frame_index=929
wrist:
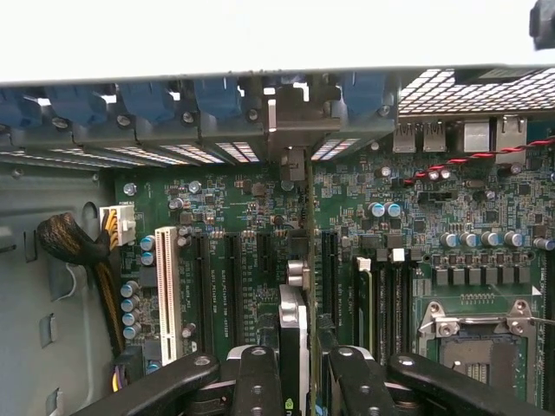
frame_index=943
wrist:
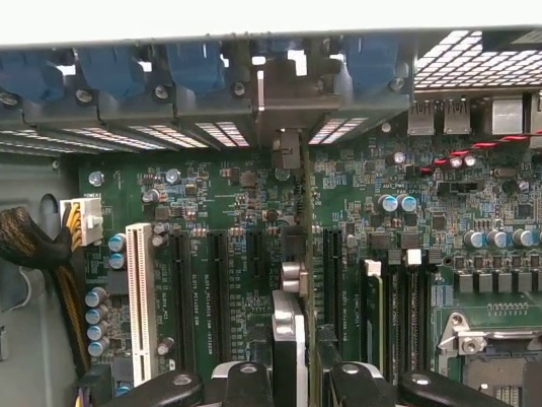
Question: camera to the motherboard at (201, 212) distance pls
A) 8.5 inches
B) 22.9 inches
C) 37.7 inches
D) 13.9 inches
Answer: A

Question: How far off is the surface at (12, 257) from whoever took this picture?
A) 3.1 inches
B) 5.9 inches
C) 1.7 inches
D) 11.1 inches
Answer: B

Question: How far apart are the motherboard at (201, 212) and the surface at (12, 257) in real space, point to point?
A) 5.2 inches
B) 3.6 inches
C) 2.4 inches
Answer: B

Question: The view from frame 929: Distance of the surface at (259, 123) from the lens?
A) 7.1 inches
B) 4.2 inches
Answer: B

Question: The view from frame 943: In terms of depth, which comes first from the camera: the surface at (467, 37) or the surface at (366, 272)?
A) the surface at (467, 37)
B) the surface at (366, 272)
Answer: A

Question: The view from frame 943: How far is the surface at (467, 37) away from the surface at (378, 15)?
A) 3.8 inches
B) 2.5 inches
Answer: B

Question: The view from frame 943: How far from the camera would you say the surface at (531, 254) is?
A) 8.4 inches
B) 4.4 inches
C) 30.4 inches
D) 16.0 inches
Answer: A

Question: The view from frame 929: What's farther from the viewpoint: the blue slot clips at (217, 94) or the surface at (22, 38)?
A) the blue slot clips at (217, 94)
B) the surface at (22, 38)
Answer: A

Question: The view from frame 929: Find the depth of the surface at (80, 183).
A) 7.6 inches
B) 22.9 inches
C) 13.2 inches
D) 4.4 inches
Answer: A

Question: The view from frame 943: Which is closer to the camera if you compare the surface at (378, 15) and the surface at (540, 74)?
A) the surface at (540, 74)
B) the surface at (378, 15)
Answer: B

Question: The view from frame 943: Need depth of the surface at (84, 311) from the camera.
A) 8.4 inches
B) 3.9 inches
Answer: A

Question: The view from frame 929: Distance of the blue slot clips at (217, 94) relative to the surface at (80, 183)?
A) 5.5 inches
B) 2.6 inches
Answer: A

